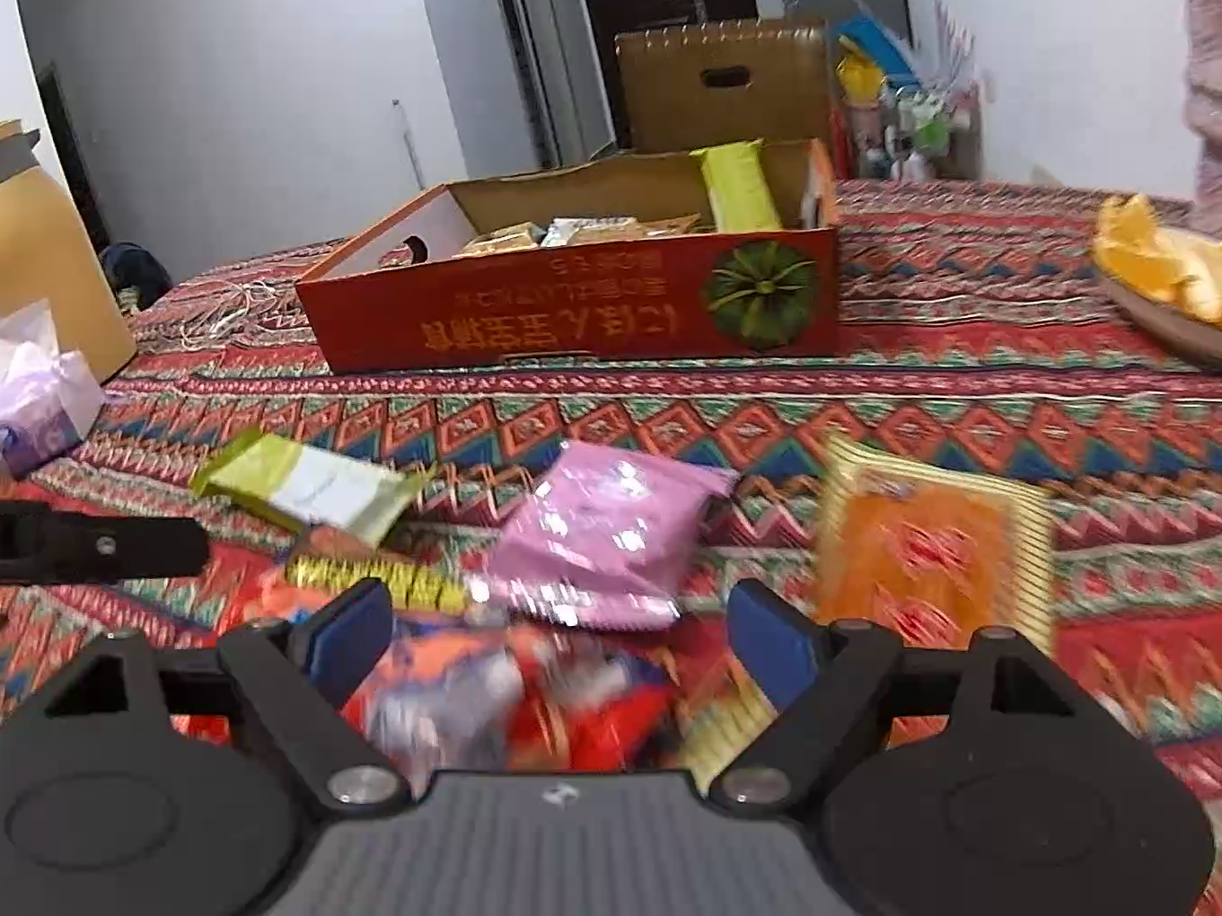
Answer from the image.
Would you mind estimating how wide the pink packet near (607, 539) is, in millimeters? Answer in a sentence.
The pink packet near (607, 539) measures 66 mm across.
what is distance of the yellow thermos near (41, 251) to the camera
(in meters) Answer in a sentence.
Measured from the camera, the yellow thermos near (41, 251) is 0.504 m away.
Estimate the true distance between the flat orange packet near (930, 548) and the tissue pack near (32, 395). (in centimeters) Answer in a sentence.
The segment joining the flat orange packet near (930, 548) and the tissue pack near (32, 395) has a length of 61.5 cm.
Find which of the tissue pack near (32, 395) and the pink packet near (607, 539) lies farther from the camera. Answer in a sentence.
Between the tissue pack near (32, 395) and the pink packet near (607, 539), the one lying at greater depth is the tissue pack.
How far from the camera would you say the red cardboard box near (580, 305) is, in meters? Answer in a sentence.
The range from the camera to the red cardboard box near (580, 305) is 0.352 m.
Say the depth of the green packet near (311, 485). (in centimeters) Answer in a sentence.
The range from the camera to the green packet near (311, 485) is 29.0 cm.
